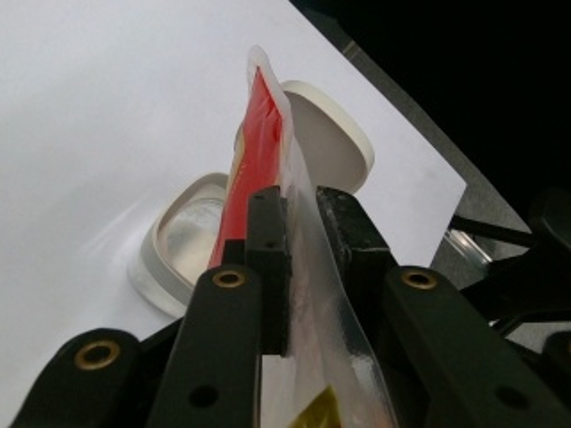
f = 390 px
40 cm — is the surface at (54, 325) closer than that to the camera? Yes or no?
Yes.

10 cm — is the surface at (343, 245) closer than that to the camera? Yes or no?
Yes.

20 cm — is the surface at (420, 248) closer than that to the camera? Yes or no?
No.

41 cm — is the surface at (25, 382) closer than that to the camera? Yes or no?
Yes.

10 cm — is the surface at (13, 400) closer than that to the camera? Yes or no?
No.

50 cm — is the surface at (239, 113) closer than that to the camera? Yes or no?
Yes.

